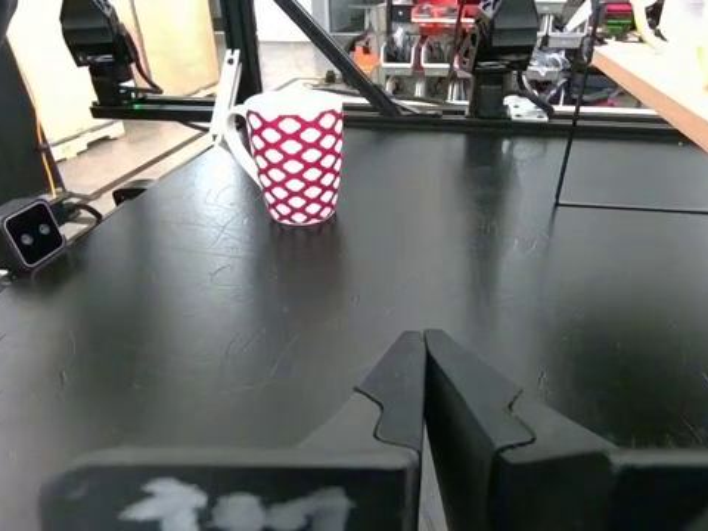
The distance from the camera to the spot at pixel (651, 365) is 28.5 centimeters.
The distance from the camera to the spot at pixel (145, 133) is 355.3 centimeters.
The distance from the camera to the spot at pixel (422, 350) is 8.9 centimeters.
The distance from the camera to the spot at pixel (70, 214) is 44.8 centimeters.
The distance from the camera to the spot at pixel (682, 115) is 23.1 centimeters.
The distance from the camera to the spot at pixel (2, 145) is 226.2 centimeters.
